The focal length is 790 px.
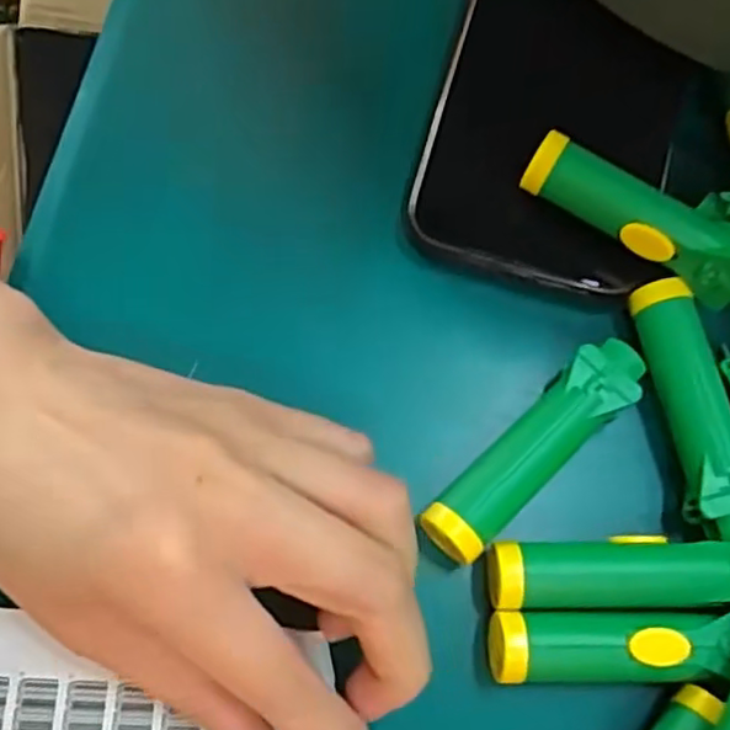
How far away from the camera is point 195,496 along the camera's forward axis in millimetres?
174

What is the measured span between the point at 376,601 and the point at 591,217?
14.3 centimetres

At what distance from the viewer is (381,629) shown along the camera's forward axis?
18.3 centimetres

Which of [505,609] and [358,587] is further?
[505,609]

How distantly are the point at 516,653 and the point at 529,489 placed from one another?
0.048 metres

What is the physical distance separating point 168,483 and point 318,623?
6.4cm

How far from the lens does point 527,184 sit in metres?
0.252

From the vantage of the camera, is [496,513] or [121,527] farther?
[496,513]

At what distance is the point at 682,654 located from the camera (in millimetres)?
212

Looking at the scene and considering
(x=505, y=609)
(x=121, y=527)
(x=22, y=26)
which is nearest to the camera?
(x=121, y=527)

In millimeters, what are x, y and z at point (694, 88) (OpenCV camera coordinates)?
(114, -96, 283)

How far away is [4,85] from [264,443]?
0.471m

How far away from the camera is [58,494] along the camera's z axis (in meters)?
0.177

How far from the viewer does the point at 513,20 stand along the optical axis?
0.287m

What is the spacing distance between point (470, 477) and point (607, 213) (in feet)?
0.307

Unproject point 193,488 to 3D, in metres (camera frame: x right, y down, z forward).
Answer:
(-0.038, 0.027, 0.175)

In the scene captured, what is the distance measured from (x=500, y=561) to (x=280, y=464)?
0.074m

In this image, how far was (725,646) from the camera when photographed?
0.216 m

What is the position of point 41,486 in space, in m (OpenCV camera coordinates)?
(-0.074, 0.028, 0.179)

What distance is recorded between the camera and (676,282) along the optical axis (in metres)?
0.247

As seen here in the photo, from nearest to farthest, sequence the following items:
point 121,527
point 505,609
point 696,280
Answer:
1. point 121,527
2. point 505,609
3. point 696,280

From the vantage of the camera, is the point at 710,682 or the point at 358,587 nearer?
the point at 358,587

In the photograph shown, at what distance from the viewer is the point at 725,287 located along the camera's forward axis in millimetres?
239
